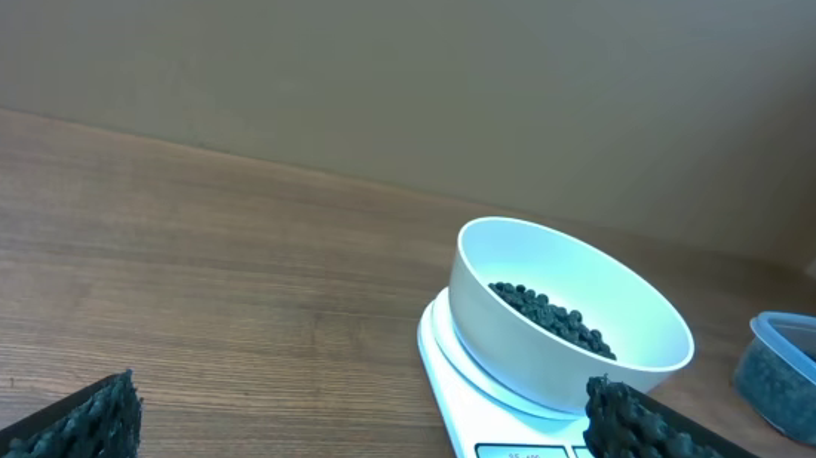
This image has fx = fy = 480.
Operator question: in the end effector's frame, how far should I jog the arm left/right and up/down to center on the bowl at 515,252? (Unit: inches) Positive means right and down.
+4.6, +4.6
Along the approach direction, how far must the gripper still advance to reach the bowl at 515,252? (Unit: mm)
282
